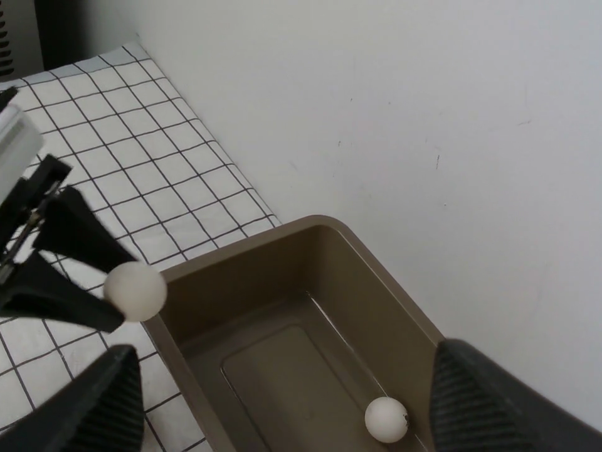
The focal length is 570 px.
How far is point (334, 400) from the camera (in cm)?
55.6
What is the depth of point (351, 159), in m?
0.55
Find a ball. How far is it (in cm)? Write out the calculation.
Position in the image: (133, 289)
Opposite edges: (114, 268), (158, 311)
Size in the image = sqrt((158 - 114)**2 + (311 - 268)**2) = 62 px
Physical size ~ 4.0 cm
Distance = focal length * physical size / size in the image = 570 * 4.0 / 62 = 36.8 cm
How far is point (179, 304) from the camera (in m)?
0.53
